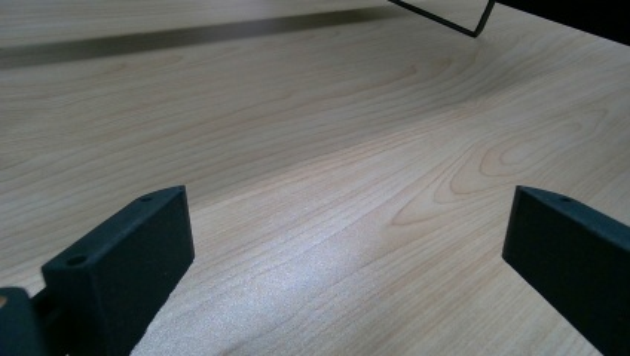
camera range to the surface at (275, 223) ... 5 inches
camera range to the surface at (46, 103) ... 7 inches
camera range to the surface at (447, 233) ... 6 inches
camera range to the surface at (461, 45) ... 14 inches
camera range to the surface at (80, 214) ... 5 inches
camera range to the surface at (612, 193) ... 7 inches
